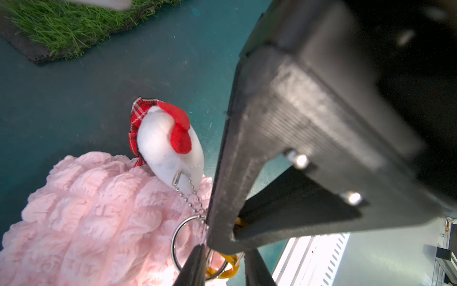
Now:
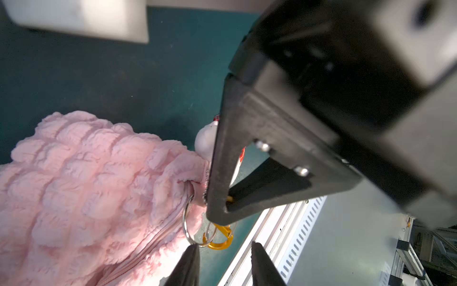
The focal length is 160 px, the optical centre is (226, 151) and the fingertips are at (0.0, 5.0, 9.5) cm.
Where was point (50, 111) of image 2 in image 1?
[62, 154]
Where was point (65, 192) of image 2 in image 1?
[86, 258]
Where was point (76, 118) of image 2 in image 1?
[90, 161]
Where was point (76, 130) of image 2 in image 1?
[91, 178]
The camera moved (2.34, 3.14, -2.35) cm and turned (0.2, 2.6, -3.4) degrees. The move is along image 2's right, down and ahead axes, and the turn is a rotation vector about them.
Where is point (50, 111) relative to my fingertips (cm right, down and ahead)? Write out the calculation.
In image 1: (62, 154)
Lens distortion: small, but non-square pixels can throw off triangulation
Estimated depth ≈ 16.9 cm
Right of the camera ≈ -18.6 cm
Down from the camera ≈ -4.0 cm
Offset = (right, down, depth) - fingertips = (-18.6, -4.0, 16.9) - (0.0, 5.0, 9.5) = (-18.6, -9.0, 7.4) cm
Is that point where the fingertips would close? no
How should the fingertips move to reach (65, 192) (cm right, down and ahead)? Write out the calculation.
In image 1: (86, 258)
Lens distortion: small
Without the rotation = (86, 258) rotated by (-0.2, -2.6, 3.4) degrees = (66, 254)
Parallax in y = 254 - 192 = 62 px
Pixels from centre = 254 - 151 = 103 px
Depth = (focal length · move down - pixels from centre · move ahead) / parallax = (160 · 3.14 - 103 · (-2.35)) / 62 = (502.4 - (-242.05)) / 62 = 744.45 / 62 = 12.0 cm
Right of the camera ≈ -12.1 cm
Down from the camera ≈ 2.9 cm
Offset = (right, down, depth) - fingertips = (-12.1, 2.9, 12.0) - (0.0, 5.0, 9.5) = (-12.1, -2.1, 2.5) cm
Is that point where the fingertips would close? no
